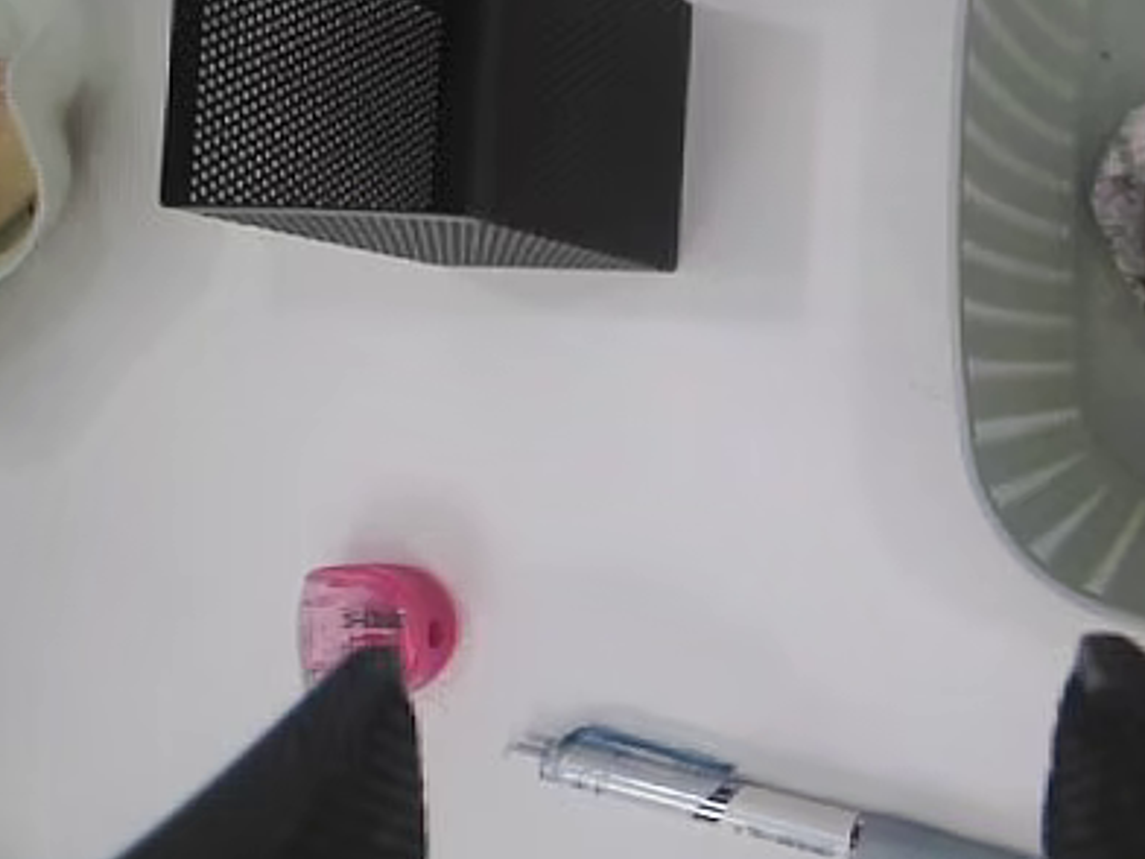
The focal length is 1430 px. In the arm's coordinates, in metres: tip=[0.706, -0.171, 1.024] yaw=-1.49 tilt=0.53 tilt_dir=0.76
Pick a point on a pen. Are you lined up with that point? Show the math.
Pen: at (793, 819)
Going straight down, the gripper lands at: (984, 504)
Error right in the image ≈ -0.060 m
Error up in the image ≈ -0.088 m
Image right, in the arm's axes = (cos(yaw), sin(yaw)) = (cos(-1.49), sin(-1.49)) = (0.081, -0.997)
Image up, in the arm's axes = (-sin(yaw), cos(yaw)) = (0.997, 0.081)
Move = error right × image right + error up × image up = -0.060 × (0.081, -0.997) + (-0.088) × (0.997, 0.081) = (-0.093, 0.053) m
Goal = tip + move = (0.706, -0.171) + (-0.093, 0.053) = (0.613, -0.118) m
Distance to move = √((-0.093)² + 0.053²) = 0.107 m
Lined up (within 0.02 m)? 0.107 ≥ 0.02, so no
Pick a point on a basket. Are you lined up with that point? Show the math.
Basket: at (1026, 439)
Going straight down, the gripper lands at: (984, 504)
Error right in the image ≈ 0.003 m
Error up in the image ≈ 0.009 m
Image right, in the arm's axes = (cos(yaw), sin(yaw)) = (cos(-1.49), sin(-1.49)) = (0.081, -0.997)
Image up, in the arm's axes = (-sin(yaw), cos(yaw)) = (0.997, 0.081)
Move = error right × image right + error up × image up = 0.003 × (0.081, -0.997) + 0.009 × (0.997, 0.081) = (0.009, -0.002) m
Goal = tip + move = (0.706, -0.171) + (0.009, -0.002) = (0.715, -0.173) m
Distance to move = √(0.009² + (-0.002)²) = 0.009 m
Lined up (within 0.02 m)? 0.009 < 0.02, so yes
